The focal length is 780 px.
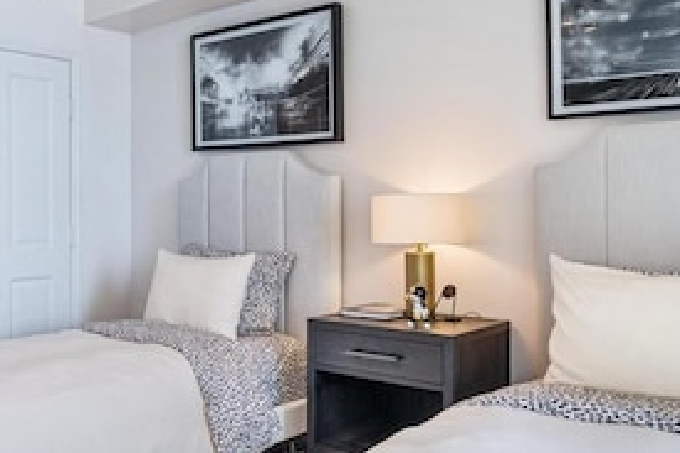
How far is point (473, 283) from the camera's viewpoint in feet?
11.5

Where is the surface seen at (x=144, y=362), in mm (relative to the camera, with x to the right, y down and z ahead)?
(-769, 531, 2993)

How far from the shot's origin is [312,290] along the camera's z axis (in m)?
3.91

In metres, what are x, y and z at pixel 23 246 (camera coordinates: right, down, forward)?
(-1.83, 0.11, 4.33)

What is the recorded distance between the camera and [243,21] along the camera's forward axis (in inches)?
167

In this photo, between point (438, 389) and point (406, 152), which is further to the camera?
point (406, 152)

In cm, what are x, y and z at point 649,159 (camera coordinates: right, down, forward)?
(109, -24, 294)

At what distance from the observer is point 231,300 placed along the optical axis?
3695mm

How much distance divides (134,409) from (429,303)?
4.25 feet

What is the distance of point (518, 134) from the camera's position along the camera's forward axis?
336cm

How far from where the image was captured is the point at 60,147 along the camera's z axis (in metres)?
4.50

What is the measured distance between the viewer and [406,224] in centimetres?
325

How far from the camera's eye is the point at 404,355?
3132 mm

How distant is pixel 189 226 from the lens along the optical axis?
4428mm

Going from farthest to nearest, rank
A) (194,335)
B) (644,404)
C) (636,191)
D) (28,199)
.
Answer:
1. (28,199)
2. (194,335)
3. (636,191)
4. (644,404)

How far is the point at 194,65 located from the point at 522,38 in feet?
6.37

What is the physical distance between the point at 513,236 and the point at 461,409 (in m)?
1.16

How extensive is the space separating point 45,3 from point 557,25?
9.37 ft

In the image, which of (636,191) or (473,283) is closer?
(636,191)

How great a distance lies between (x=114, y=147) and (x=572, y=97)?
282 cm

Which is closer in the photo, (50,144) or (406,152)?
(406,152)

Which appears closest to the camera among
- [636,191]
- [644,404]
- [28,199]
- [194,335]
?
[644,404]

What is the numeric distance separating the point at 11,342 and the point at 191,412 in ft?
2.98
